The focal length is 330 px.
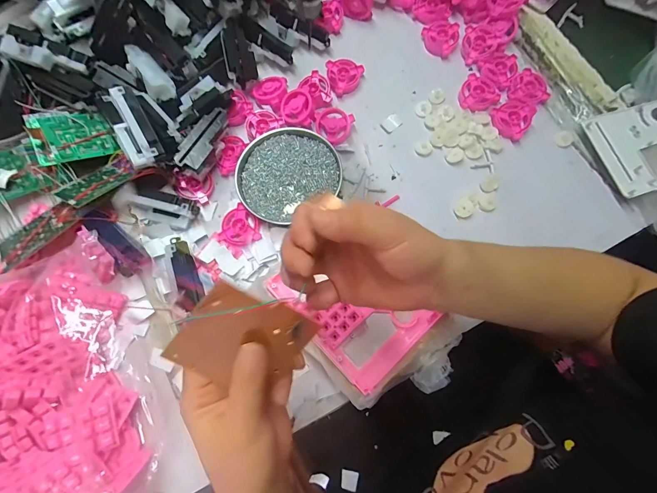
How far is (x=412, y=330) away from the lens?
35.9 centimetres

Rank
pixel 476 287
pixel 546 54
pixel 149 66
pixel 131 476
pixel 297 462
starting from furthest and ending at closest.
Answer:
pixel 297 462, pixel 546 54, pixel 149 66, pixel 131 476, pixel 476 287

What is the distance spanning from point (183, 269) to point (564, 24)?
2.153 feet

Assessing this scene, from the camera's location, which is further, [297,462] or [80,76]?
[297,462]

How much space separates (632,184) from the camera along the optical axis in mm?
415

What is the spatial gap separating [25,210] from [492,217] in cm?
62.7

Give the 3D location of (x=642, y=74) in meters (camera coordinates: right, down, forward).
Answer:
(0.446, -0.244, 0.465)

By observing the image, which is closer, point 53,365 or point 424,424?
point 53,365

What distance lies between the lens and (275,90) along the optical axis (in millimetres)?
468

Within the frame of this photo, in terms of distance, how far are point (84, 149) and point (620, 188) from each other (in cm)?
69.2

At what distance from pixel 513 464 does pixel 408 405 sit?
0.20 metres

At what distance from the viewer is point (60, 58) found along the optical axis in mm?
424

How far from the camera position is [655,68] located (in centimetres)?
46.7

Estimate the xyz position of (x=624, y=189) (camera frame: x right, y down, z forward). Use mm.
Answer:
(377, -72, 418)

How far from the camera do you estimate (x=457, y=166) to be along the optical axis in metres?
0.45

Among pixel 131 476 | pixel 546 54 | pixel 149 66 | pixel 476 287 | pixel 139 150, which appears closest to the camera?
pixel 476 287

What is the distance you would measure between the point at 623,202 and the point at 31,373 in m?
0.71

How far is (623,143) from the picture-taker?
1.417 feet

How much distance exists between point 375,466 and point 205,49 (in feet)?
2.00

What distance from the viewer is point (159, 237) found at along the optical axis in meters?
0.43

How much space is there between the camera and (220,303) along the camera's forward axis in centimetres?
19.7

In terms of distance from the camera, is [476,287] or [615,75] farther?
[615,75]

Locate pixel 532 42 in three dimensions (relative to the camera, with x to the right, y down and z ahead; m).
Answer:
(0.301, -0.302, 0.484)
